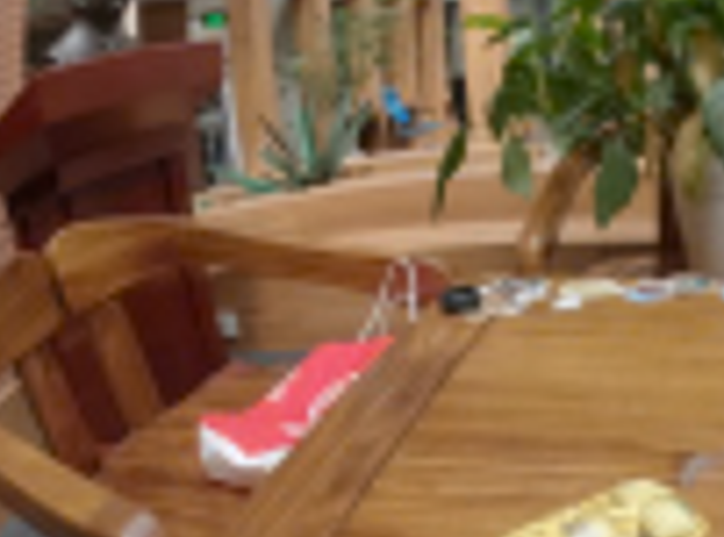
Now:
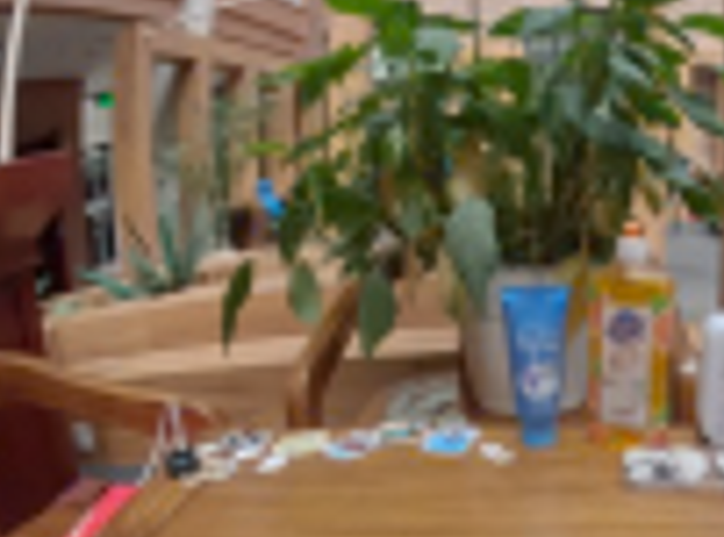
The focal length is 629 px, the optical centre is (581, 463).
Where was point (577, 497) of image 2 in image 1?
out of view
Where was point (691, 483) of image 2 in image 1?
out of view
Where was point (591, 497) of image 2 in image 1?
out of view
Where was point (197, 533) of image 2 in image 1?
[512, 361]
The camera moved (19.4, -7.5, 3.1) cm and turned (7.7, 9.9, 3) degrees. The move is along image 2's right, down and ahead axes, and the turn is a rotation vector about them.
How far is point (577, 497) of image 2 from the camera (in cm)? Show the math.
Same point in image 1: out of view, so can't triangulate
Depth by eye ≈ 54.9 cm
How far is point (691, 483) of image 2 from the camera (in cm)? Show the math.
Same point in image 1: out of view, so can't triangulate
Depth by eye ≈ 55.4 cm
